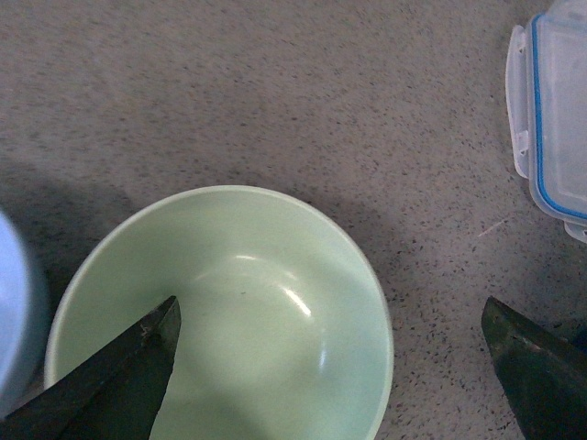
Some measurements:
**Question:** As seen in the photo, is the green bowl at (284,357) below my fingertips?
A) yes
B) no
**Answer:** A

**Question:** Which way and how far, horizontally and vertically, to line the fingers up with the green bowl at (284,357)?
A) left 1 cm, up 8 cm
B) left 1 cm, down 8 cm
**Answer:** B

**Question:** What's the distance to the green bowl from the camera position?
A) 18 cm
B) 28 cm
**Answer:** A

